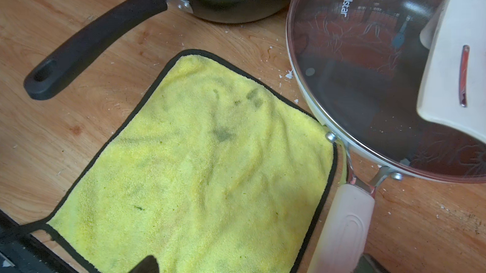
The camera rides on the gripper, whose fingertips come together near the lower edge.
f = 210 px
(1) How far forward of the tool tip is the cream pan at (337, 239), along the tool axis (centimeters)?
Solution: 4.5 cm
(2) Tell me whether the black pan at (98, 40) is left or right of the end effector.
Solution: Left
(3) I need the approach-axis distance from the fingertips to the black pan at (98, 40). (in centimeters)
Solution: 17.1 cm
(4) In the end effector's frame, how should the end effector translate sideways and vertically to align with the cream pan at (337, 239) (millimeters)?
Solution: 57 mm to the right; 36 mm down
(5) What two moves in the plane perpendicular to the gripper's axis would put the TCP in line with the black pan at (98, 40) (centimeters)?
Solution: 16.7 cm to the left; 8.7 cm up
